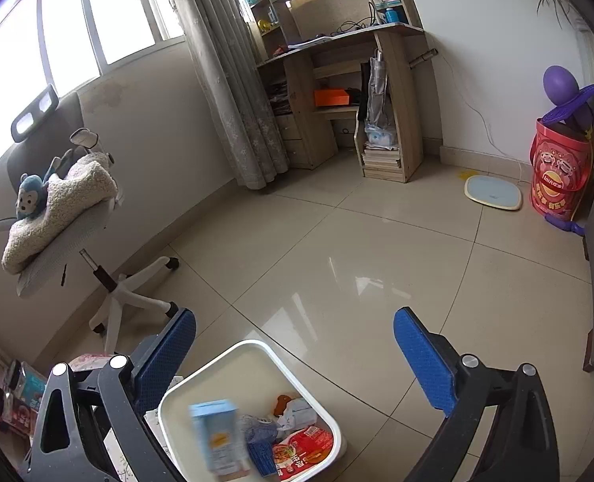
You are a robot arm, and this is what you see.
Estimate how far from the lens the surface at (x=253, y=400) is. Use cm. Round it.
roughly 38 centimetres
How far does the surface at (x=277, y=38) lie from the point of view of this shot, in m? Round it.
roughly 1.22 metres
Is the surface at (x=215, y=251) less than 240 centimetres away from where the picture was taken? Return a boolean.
true
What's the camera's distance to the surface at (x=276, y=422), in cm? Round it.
roughly 39 centimetres
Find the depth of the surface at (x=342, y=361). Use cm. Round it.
roughly 53 centimetres
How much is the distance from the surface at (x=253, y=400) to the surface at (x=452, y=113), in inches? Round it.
roughly 52 inches
